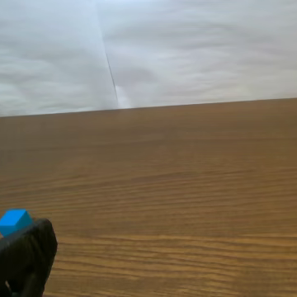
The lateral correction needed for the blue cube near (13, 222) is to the left.
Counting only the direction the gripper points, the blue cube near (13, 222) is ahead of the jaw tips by 17.2 cm.
